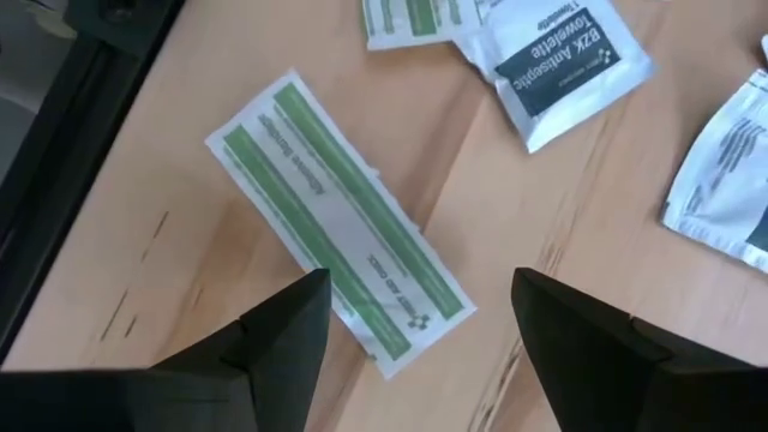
Looking down the gripper's axis, the fingertips are behind the long green-and-white bandage strip by 0.3 in.
For the jaws to reach the white towelette packet, they need to travel 1.8 in to the right, 2.3 in up and 1.3 in forward.
Measured against the claw, the long green-and-white bandage strip lies left.
